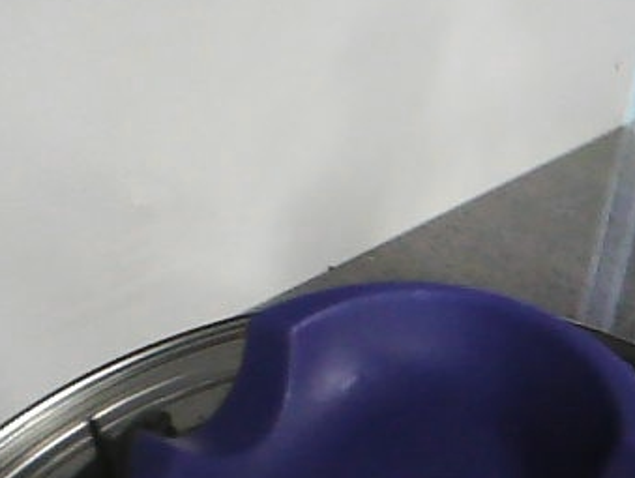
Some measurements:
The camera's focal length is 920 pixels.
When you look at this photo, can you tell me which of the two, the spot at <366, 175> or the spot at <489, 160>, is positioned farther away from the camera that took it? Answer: The spot at <489, 160>.
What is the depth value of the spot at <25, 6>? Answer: 39.2 centimeters.
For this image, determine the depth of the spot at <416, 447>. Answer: 11.0 centimeters.
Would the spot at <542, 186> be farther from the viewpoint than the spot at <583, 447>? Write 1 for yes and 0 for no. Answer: 1
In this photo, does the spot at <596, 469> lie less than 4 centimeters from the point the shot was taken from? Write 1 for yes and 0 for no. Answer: 0
